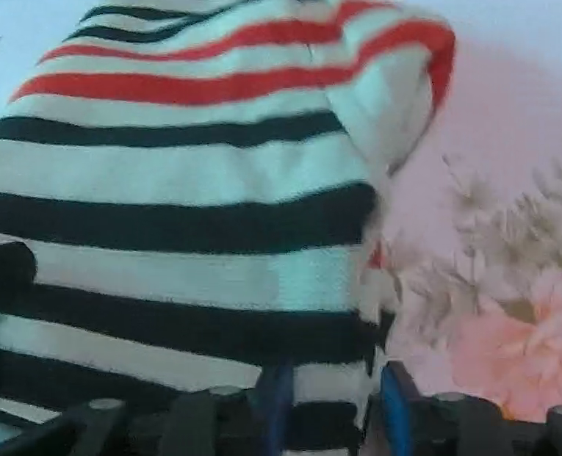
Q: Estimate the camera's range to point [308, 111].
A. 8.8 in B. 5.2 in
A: A. 8.8 in
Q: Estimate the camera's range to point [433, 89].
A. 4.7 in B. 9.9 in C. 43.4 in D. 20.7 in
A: B. 9.9 in
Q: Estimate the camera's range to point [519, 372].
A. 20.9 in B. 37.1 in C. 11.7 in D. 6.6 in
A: D. 6.6 in
